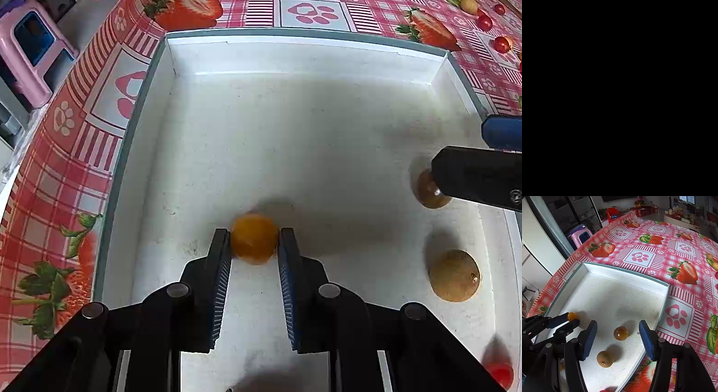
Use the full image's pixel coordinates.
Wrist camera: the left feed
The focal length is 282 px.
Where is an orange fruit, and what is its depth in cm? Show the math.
Pixel: (255, 238)
Opposite edges: (248, 262), (258, 213)
Apparent span = sqrt((258 - 248)^2 + (262 - 213)^2) = 50 px
Physical span: about 2.2 cm
Depth = focal length * physical span / apparent span = 282 * 2.2 / 50 = 12.4 cm
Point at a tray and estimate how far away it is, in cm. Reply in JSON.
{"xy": [297, 53], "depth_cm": 17.8}
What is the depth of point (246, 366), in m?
0.102
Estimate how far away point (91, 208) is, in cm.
13.6
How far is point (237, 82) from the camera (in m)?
0.187
